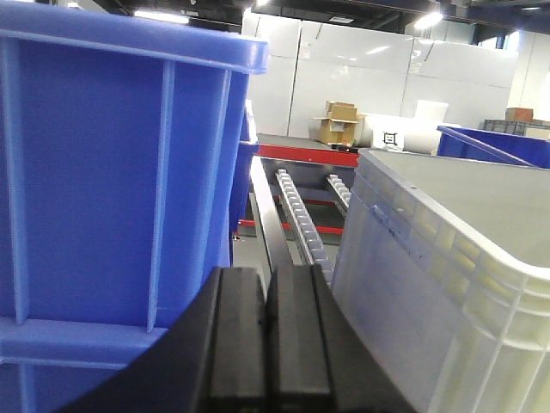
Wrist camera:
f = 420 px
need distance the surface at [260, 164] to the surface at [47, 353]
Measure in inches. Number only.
37.1
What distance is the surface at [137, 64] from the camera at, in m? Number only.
0.194
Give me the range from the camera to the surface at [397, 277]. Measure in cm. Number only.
37.6
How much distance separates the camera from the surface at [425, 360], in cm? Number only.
32.1
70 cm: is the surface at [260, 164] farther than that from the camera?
yes
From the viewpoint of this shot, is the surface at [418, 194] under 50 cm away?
yes
